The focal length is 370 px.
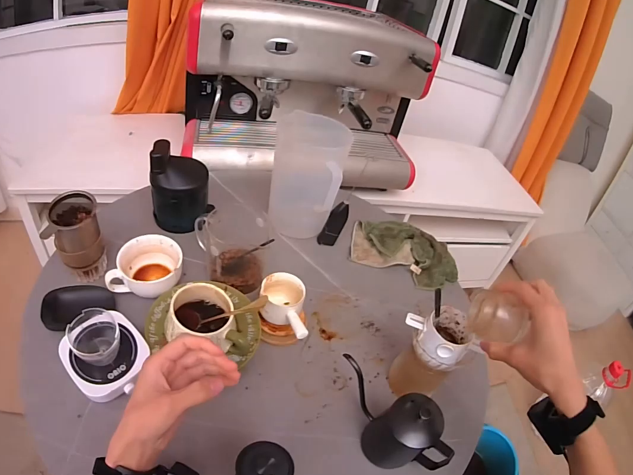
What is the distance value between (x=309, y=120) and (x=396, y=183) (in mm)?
459

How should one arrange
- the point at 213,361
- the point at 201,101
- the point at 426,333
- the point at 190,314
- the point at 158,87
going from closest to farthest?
the point at 213,361 < the point at 426,333 < the point at 190,314 < the point at 201,101 < the point at 158,87

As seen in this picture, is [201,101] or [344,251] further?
[201,101]

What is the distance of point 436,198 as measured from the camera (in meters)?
1.124

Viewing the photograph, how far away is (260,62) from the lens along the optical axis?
772 mm

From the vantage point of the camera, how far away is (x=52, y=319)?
424 mm

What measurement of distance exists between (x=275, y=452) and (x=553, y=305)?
0.312m

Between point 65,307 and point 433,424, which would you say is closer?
point 433,424

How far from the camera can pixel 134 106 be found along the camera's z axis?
43.59 inches

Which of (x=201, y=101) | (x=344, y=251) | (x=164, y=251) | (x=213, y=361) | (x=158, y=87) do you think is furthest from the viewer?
(x=158, y=87)

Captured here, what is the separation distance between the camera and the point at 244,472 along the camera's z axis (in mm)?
279

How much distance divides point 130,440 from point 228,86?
0.860m

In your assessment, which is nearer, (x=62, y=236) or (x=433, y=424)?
(x=433, y=424)

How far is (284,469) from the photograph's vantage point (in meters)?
0.288

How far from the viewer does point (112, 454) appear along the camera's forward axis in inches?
10.16

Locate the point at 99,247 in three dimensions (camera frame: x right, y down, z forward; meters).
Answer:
(-0.339, 0.014, 0.501)

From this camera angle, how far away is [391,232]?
2.343ft

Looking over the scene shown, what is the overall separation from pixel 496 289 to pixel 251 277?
14.27 inches

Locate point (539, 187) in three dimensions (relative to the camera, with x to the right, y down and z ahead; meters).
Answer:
(1.187, -0.267, 1.659)

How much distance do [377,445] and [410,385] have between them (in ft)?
0.361

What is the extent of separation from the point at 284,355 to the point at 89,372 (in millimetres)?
275

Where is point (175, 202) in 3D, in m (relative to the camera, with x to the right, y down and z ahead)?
(-0.246, -0.063, 0.606)

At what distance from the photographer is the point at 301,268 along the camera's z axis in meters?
0.646
